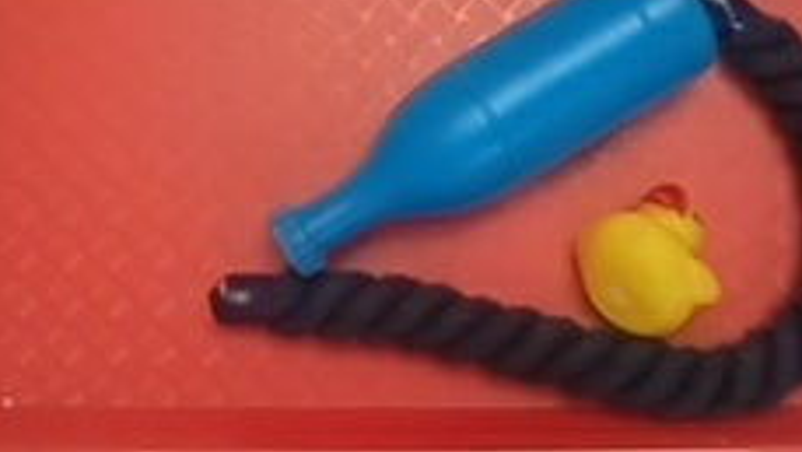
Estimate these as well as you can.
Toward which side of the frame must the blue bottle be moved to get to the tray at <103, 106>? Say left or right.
left

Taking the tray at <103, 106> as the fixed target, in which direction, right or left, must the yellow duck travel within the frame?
left

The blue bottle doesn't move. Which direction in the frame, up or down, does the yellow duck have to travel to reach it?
up

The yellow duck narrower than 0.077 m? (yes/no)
yes

